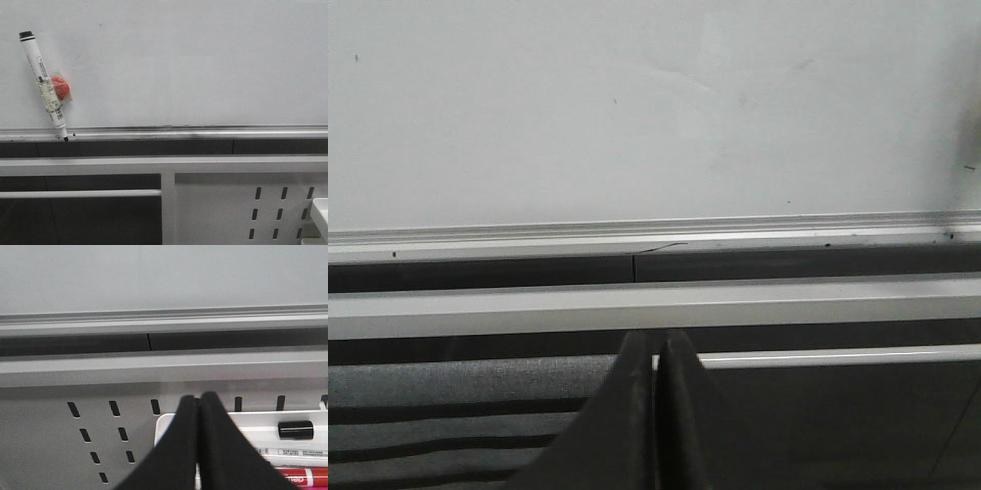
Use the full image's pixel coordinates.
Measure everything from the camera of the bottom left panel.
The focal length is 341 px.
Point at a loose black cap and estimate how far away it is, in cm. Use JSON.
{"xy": [295, 429], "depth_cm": 32.8}
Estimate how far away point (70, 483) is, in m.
0.425
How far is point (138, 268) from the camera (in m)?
0.232
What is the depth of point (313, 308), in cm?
25.1
